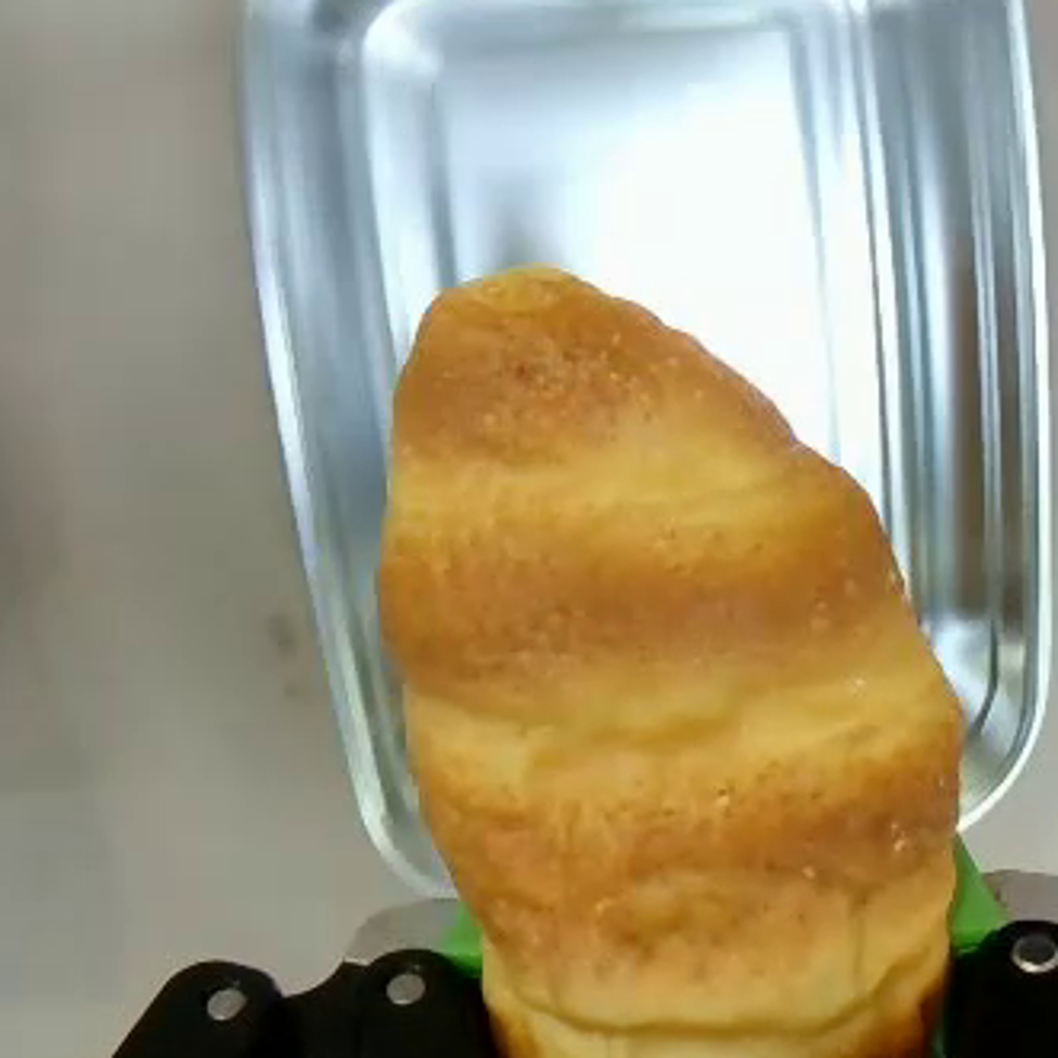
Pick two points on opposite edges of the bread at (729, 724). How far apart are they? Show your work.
Real span ≈ 5.0 cm
Opposite edges: (426, 823), (934, 658)
Span in pixels = √((934 - 426)² + (823 - 658)²) = 534 px
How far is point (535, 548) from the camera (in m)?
0.098
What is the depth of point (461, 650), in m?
0.099
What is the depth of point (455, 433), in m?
0.102
